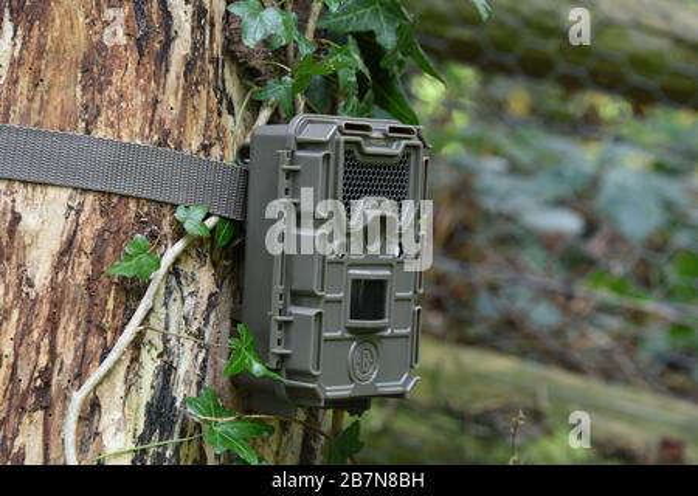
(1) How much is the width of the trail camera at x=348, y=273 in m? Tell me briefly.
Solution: 0.082 meters, roughly.
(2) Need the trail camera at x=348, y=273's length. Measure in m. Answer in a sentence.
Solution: It comes to about 0.139 meters.
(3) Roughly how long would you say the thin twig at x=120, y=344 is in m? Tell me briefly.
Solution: 0.134 meters end to end.
